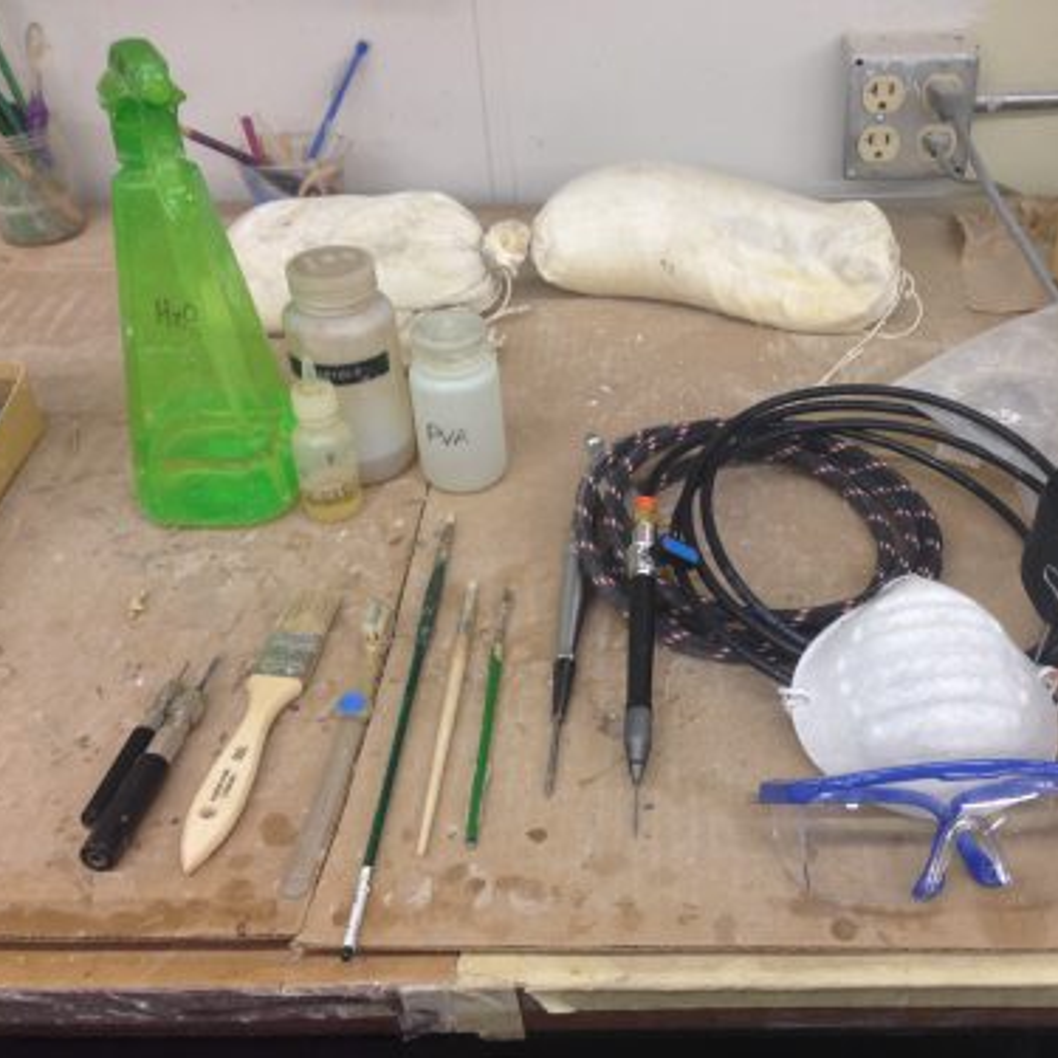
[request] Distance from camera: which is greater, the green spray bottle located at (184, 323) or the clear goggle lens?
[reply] the green spray bottle
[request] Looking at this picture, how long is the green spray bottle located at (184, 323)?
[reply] 24.8 cm
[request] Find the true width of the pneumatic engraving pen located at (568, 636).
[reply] 1.1 cm
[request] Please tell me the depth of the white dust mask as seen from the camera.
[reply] 75.7 cm
